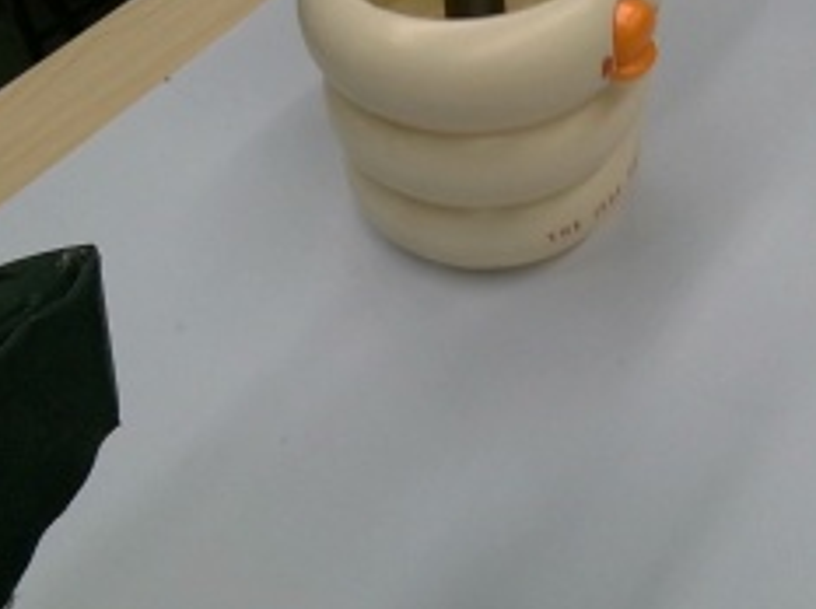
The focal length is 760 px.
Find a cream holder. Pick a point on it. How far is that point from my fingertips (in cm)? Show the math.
Where the fingertips would meet: pixel (498, 283), depth: about 11.2 cm
Cream holder: pixel (485, 106), depth: about 19.3 cm
Ahead = object depth - fingertip depth = 19.3 - 11.2 = 8.1 cm
Right of the fingertips: about 0.4 cm
Down from the fingertips: about -4.3 cm
Straight-line distance = sqrt(ahead^2 + right^2 + down^2) = sqrt(8.1^2 + 0.4^2 + (-4.3)^2) = 9.2 cm
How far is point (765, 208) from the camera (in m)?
0.26
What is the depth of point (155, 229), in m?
0.29
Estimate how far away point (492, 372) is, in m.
0.24
